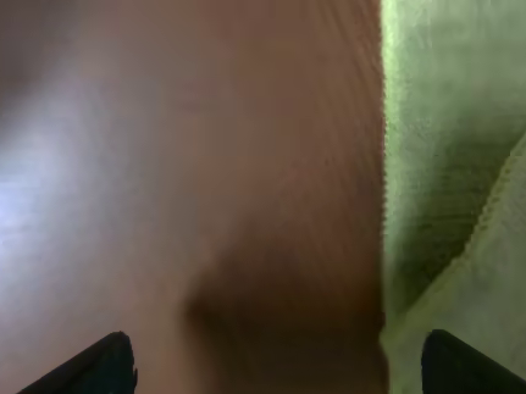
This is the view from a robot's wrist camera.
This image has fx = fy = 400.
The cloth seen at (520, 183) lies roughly 98 millimeters from the fingertips.
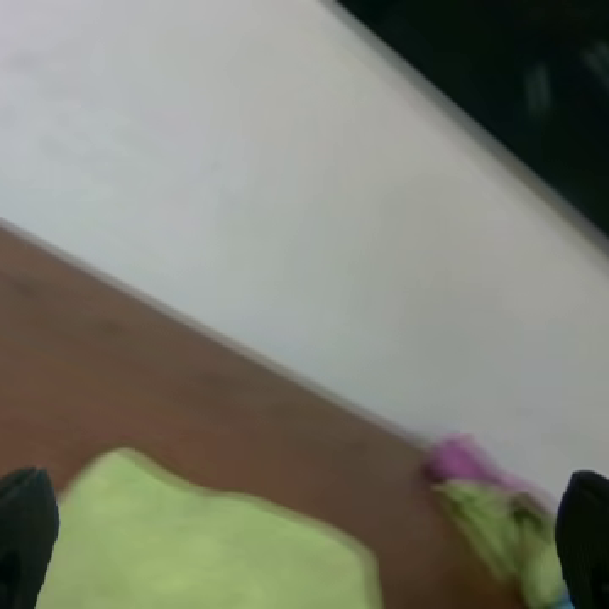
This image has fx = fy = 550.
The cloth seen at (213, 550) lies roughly 333 millimeters from the fingertips.
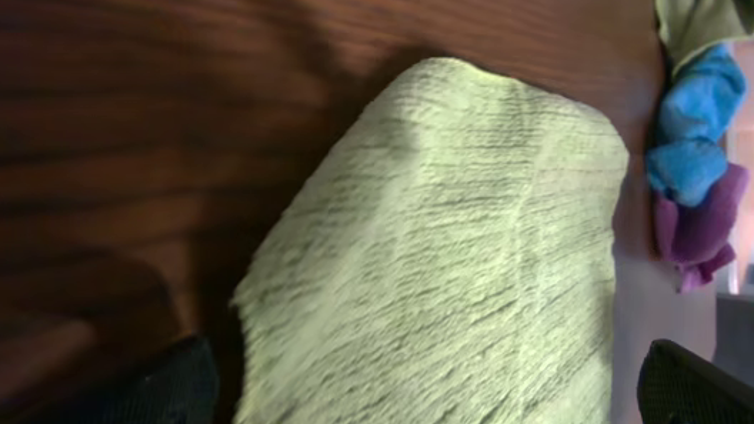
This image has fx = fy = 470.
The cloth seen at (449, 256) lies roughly 81 millimeters from the fingertips.
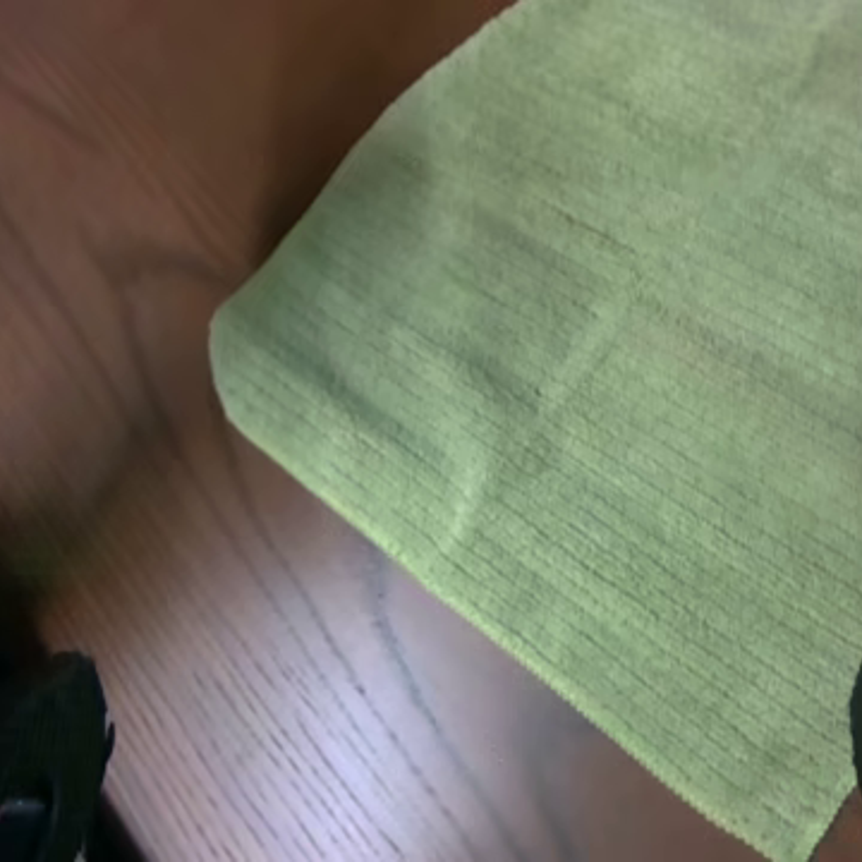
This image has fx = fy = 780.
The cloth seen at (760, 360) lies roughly 224 millimeters from the fingertips.
